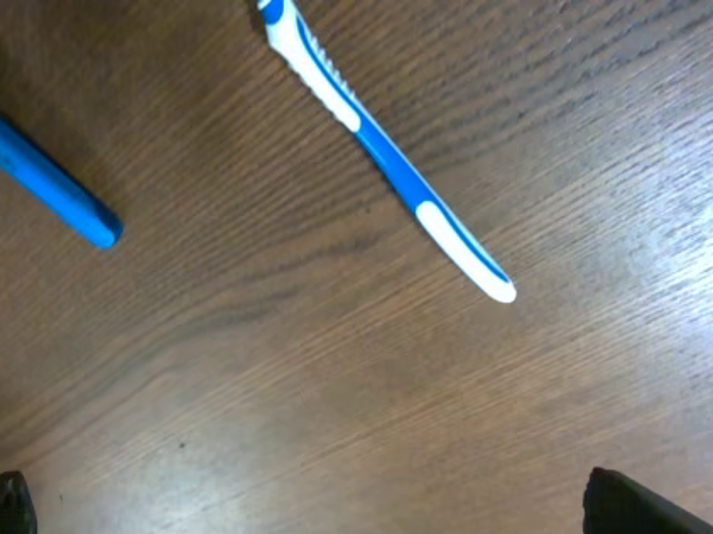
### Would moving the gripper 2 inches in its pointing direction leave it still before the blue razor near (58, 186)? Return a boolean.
True

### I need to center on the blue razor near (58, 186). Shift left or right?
Hmm, left.

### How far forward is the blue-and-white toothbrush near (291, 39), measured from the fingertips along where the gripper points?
97 millimeters or so.

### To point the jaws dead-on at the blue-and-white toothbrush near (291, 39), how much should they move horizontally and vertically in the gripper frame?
It's 2 millimeters left and 75 millimeters up.

